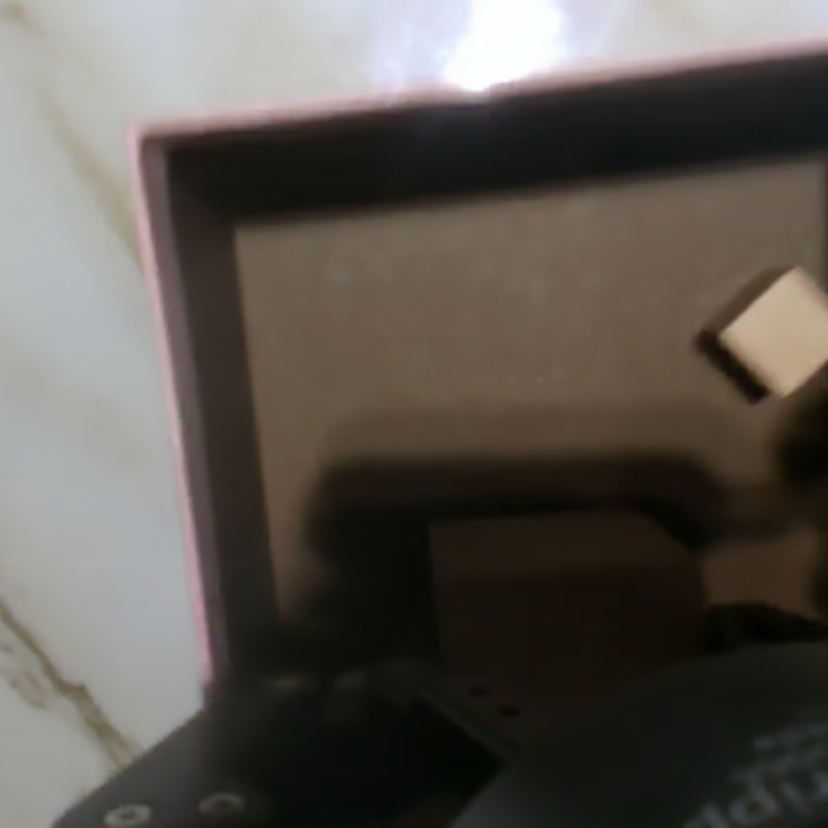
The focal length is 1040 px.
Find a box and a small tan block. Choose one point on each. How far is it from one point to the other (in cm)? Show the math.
Box: at (449, 261), depth ≈ 24.9 cm
Small tan block: at (796, 330), depth ≈ 22.3 cm
Difference across the image ≈ 7.5 cm
Depth difference = 24.9 − 22.3 = 2.6 cm
Total distance = √(difference across the image² + depth difference²) = √(7.5² + 2.6²) = 7.9 cm
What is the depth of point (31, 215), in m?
0.251
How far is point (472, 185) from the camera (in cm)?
24.5
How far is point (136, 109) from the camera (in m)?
0.247
